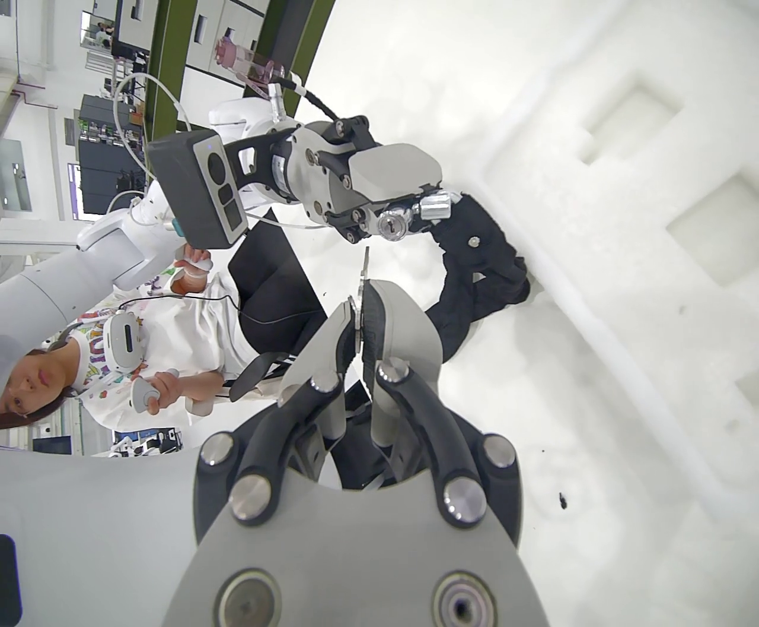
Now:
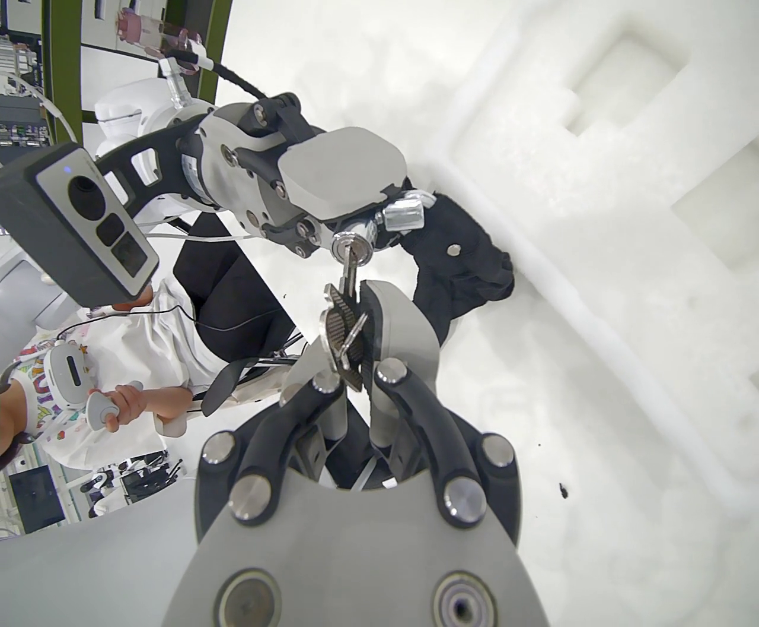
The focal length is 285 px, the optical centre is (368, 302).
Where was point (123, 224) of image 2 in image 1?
[232, 192]
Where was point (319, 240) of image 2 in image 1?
[367, 226]
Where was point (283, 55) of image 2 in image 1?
[356, 90]
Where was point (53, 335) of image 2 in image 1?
[116, 305]
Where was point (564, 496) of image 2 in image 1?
[563, 507]
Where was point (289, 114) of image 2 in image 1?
[360, 130]
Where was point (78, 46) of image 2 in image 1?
[182, 64]
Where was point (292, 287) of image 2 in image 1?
[331, 286]
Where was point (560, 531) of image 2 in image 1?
[557, 545]
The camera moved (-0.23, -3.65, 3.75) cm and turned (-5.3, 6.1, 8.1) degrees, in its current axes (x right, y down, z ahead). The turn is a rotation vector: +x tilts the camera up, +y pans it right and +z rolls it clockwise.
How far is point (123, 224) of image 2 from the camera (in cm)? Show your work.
Same point in image 1: (232, 192)
Lens distortion: small
With the camera's turn undone = (232, 192) rotated by (5.3, -6.1, -8.1) degrees = (168, 177)
Shift in y = 177 − 224 = -47 px
Pixels from centre = 177 − 302 = -125 px
Depth = (focal length × move down − pixels from centre × move ahead) ÷ shift = (285 × (-3.65) − (-125) × 3.75) ÷ (-47) = (-1040.25 − (-468.75)) ÷ (-47) = -571.5 ÷ (-47) = 12.2 cm
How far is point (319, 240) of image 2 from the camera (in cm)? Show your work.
Same point in image 1: (367, 226)
Lens distortion: small
With the camera's turn undone = (367, 226) rotated by (5.3, -6.1, -8.1) degrees = (323, 199)
Shift in y = 199 − 240 = -41 px
Pixels from centre = 199 − 302 = -103 px
Depth = (focal length × move down − pixels from centre × move ahead) ÷ shift = (285 × (-3.65) − (-103) × 3.75) ÷ (-41) = (-1040.25 − (-386.25)) ÷ (-41) = -654 ÷ (-41) = 16.0 cm
